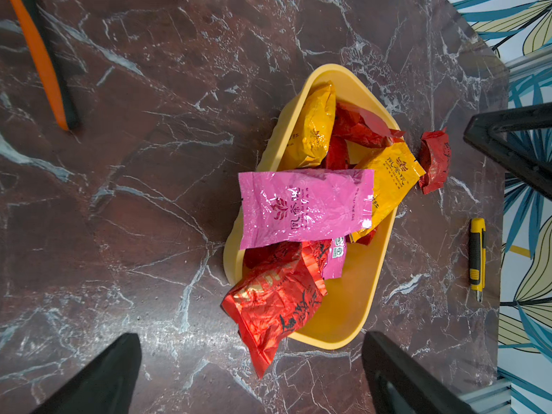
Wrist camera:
Find a big red sachet and give the pixel.
<276, 305>
From this vantage point, how far off is the pink sachet at <304, 208>?
17.8 cm
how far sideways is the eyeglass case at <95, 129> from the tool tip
No eyeglass case in view, so I can't say.
